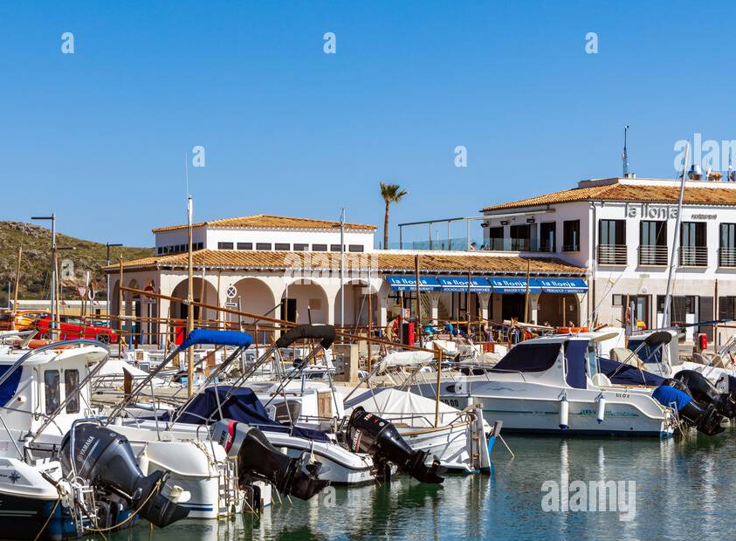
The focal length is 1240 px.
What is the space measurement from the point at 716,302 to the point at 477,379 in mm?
31918

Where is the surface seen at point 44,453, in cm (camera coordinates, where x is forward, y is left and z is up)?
(1980, 521, -294)

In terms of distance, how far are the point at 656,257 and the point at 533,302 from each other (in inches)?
283

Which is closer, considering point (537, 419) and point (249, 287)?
point (537, 419)

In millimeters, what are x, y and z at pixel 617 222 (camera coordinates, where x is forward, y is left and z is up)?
(64496, -12820, 2433)

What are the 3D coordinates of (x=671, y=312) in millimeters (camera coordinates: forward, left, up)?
(64520, -15626, -2190)

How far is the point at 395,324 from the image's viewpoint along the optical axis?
52042 millimetres

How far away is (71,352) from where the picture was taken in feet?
70.4

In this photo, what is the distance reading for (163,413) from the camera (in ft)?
80.5

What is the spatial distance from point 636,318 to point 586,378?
29601mm

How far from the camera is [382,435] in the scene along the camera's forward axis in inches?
963

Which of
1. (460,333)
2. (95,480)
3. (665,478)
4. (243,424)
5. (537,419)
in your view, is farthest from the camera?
(460,333)

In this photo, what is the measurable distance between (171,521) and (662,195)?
5117 centimetres

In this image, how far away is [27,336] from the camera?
3490 centimetres

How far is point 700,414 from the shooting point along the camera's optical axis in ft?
116

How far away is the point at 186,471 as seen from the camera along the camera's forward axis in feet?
67.1

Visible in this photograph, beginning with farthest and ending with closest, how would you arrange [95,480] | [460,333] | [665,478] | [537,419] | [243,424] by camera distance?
[460,333] > [537,419] > [665,478] > [243,424] > [95,480]

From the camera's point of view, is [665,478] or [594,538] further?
[665,478]

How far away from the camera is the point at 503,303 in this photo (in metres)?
63.9

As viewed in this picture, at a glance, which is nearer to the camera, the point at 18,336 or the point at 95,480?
the point at 95,480

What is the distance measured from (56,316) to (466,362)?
1317 cm

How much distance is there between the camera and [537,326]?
49.0 meters

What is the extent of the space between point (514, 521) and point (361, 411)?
4.29 meters
